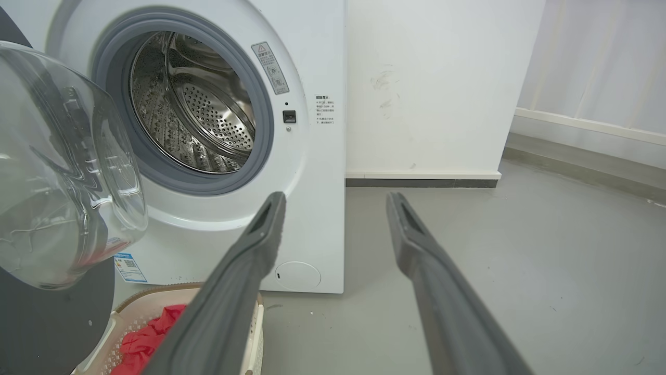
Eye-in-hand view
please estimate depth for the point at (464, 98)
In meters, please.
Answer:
It's 0.969 m away.
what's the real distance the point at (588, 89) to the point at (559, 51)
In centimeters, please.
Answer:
23.1 cm
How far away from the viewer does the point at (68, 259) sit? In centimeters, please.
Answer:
About 26.1 cm.
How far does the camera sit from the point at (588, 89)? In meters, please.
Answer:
It's roughly 1.180 m from the lens.
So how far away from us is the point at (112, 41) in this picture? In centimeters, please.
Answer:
Depth: 41.8 cm.
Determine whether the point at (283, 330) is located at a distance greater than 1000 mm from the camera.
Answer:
no
